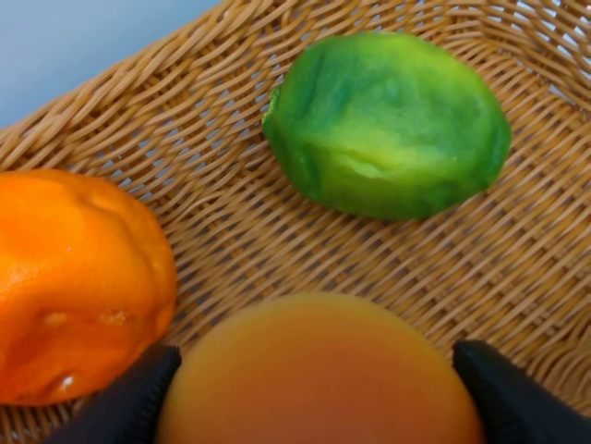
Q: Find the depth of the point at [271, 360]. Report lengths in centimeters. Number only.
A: 9.2
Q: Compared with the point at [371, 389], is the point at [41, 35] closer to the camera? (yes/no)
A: No
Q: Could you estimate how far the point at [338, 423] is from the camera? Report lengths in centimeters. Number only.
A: 8.0
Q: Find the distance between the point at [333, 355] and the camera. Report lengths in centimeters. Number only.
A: 9.2
